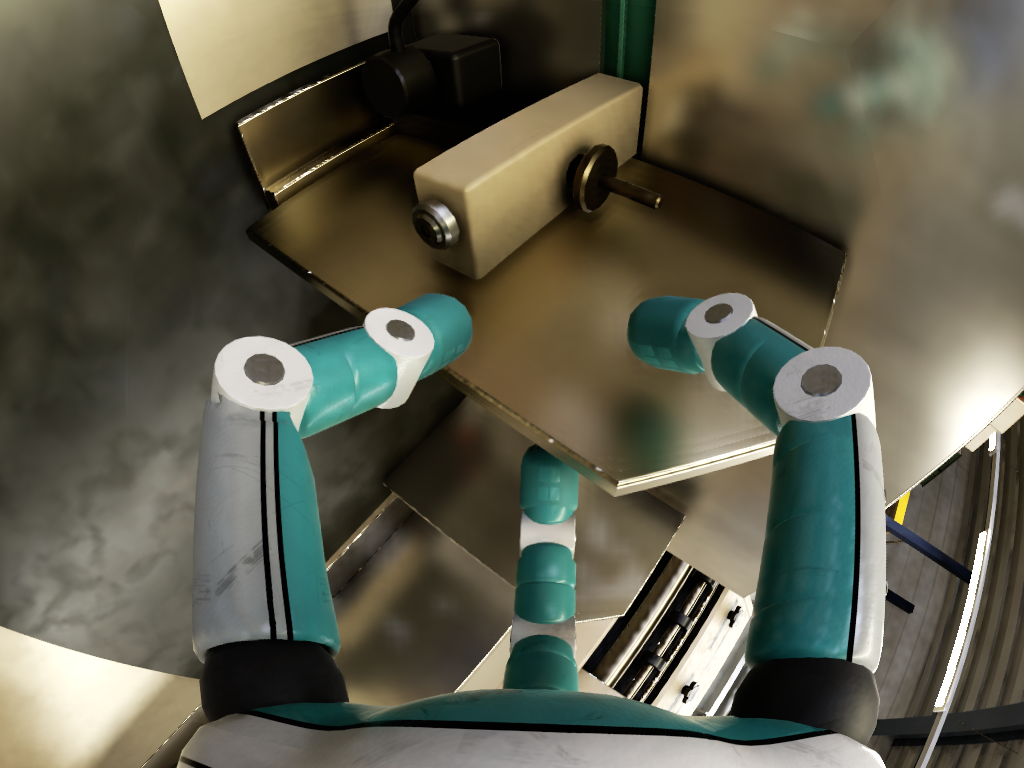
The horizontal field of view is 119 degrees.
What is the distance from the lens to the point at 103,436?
0.653ft

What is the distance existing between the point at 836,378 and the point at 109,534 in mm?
349

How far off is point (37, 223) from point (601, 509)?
0.454 meters

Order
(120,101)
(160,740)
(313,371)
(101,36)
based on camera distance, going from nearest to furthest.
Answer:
1. (313,371)
2. (101,36)
3. (120,101)
4. (160,740)

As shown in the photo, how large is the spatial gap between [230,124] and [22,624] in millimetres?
326

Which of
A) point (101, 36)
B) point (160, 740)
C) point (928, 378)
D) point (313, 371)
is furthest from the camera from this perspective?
point (160, 740)

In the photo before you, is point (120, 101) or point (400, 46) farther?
point (400, 46)

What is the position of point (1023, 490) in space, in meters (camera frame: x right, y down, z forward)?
(5.573, 1.160, 3.176)

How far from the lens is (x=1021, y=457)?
11.314ft

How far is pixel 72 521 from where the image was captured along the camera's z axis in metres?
0.195

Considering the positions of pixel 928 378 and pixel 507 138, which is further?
pixel 928 378

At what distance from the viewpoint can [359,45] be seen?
0.213 meters

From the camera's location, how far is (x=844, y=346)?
210mm

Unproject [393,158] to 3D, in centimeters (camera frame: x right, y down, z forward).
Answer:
(-6.0, -11.5, 22.7)

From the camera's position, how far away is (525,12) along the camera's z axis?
0.634 feet

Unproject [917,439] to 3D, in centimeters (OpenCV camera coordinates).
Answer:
(22.4, 3.1, 20.6)

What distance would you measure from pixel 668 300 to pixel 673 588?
1066mm

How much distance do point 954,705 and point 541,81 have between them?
557.6cm

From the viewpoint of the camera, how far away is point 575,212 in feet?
0.623

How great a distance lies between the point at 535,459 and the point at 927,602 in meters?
6.339

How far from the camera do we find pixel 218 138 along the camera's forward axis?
0.183 metres

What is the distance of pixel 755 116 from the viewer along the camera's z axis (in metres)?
0.166

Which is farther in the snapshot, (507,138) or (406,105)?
(406,105)
